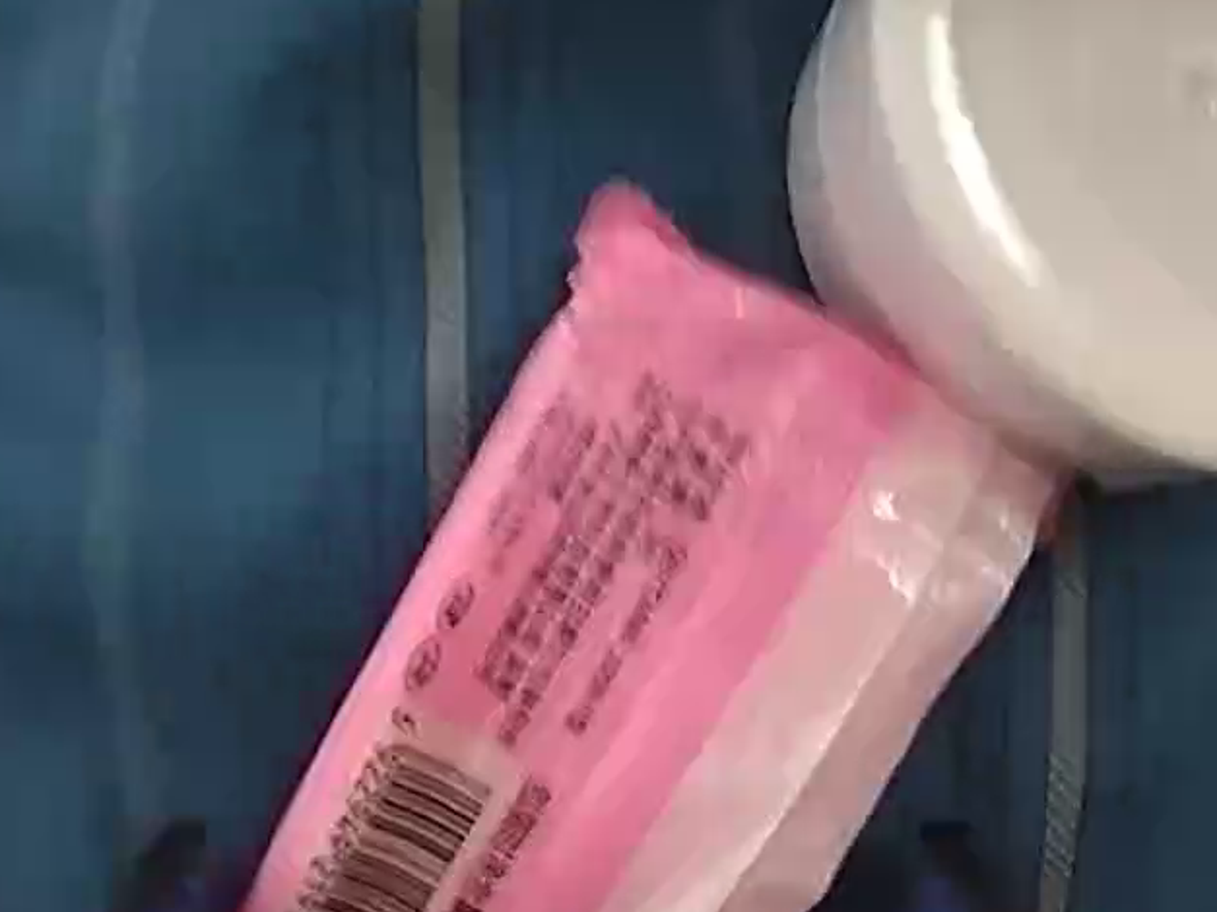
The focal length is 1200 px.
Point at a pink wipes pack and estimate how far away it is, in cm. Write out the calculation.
Position in the image: (625, 716)
Opposite edges: (399, 602), (836, 873)
Span in pixels = √((836 - 399)² + (873 - 602)²) = 514 px
Real span ≈ 4.7 cm
Depth = focal length · real span / span in pixels = 1200 · 4.7 / 514 = 11.0 cm
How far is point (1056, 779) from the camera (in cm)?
12.1
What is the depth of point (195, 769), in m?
0.119
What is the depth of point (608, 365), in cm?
10.4
